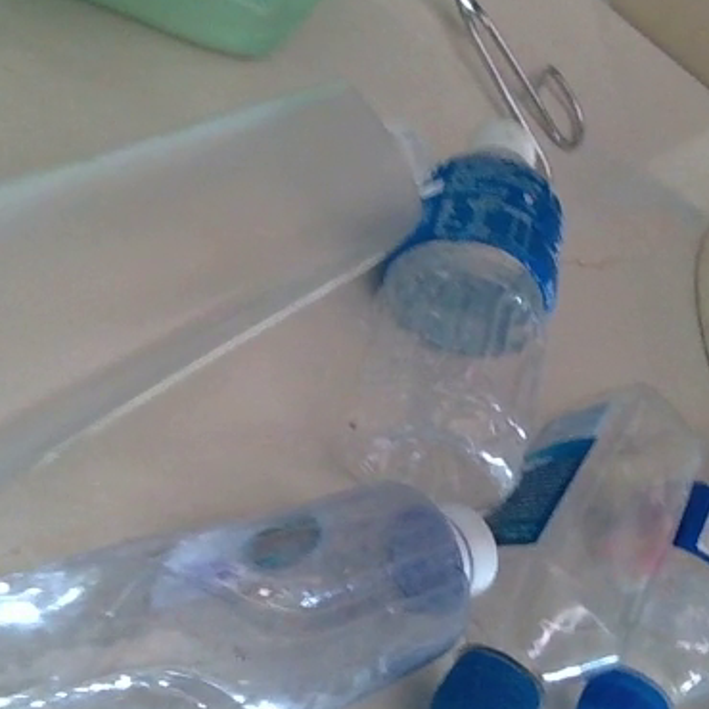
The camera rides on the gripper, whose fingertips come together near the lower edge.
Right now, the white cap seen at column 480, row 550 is 15 cm from the gripper tips.
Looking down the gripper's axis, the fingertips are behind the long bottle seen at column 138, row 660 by 4 cm.
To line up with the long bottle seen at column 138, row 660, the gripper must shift left.
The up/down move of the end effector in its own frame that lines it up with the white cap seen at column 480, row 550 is 7 cm down.
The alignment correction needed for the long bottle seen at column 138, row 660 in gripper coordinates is 4 cm left and 4 cm down.
